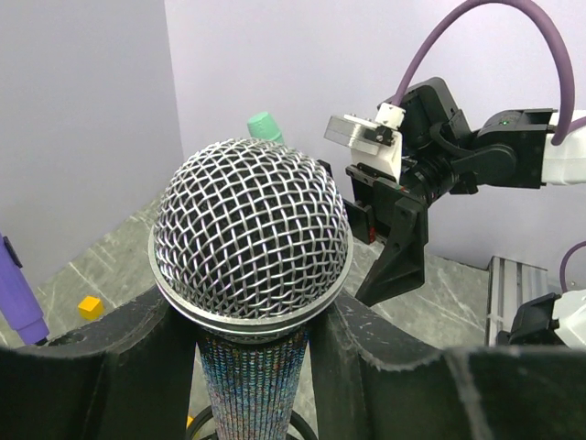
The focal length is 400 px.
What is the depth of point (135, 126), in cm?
79.5
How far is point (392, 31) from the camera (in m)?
0.627
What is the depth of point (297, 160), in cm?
10.0
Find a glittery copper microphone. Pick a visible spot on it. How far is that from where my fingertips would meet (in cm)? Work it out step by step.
Where the fingertips would meet: pixel (257, 269), depth ~ 14.9 cm
Glittery copper microphone: pixel (251, 242), depth ~ 8.9 cm
Forward = object depth - fingertip depth = 8.9 - 14.9 = -6.0 cm
Right of the fingertips ~ 0.1 cm
Down from the fingertips ~ -1.3 cm
Distance = sqrt(forward**2 + right**2 + down**2) = sqrt((-6.0)**2 + 0.1**2 + (-1.3)**2) = 6.1 cm
